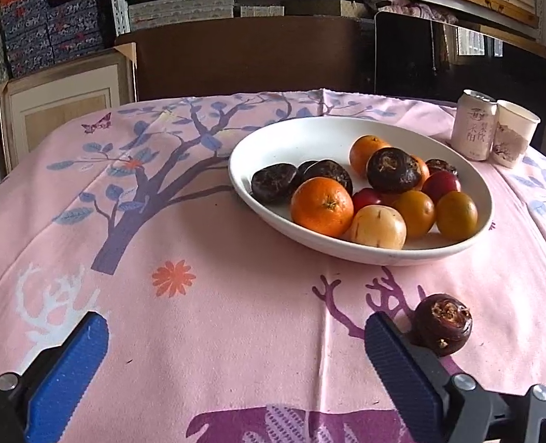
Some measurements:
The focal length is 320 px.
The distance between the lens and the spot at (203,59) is 100.6 cm.
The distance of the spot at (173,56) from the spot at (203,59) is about 10.7 cm.
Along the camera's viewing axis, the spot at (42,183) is 30.9 cm out.
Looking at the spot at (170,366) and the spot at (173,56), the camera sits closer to the spot at (170,366).
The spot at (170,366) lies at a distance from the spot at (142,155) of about 29.1 cm.
